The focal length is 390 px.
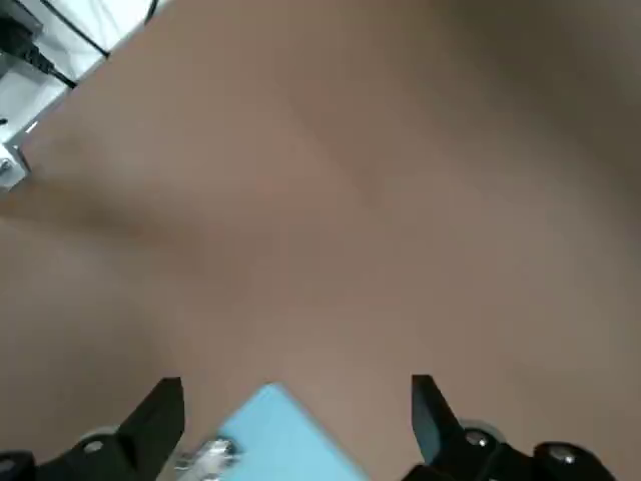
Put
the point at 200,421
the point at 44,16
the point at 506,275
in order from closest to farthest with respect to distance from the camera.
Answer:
the point at 506,275
the point at 200,421
the point at 44,16

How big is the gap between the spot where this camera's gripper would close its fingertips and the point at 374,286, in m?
0.188

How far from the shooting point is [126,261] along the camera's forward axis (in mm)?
358

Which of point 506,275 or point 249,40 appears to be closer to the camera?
point 506,275

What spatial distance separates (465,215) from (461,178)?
0.105ft

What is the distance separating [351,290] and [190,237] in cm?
15.2

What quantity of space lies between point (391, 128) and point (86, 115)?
0.287 meters

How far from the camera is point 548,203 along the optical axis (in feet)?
1.063

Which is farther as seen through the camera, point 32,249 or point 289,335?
point 32,249

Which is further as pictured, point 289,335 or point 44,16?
point 44,16

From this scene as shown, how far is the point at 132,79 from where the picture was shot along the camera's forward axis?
0.364 meters

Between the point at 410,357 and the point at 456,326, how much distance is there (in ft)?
0.154

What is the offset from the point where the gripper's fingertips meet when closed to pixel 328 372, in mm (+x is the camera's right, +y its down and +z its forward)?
(14, 58, 180)

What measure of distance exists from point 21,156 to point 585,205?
0.515m

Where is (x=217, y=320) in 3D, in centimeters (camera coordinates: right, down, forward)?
(-9.3, 7.0, 34.7)

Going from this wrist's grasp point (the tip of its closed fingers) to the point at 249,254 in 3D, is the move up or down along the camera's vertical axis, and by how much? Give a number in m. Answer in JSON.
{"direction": "up", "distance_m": 0.044}

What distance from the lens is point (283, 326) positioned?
0.341 m

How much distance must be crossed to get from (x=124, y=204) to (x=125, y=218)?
0.043ft

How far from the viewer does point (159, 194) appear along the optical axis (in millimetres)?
357

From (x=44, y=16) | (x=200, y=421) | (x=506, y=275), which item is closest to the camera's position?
(x=506, y=275)

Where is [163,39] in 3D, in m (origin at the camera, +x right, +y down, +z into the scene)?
(-0.149, -0.191, 0.362)

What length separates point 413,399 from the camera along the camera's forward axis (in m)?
0.132

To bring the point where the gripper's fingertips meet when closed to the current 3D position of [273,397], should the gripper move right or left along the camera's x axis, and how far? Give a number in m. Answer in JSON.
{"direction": "left", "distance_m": 0.033}

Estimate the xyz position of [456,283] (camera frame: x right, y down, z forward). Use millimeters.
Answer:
(114, 35, 329)

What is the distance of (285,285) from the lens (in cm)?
34.2

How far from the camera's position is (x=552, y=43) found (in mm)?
328

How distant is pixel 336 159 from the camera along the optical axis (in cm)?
34.2
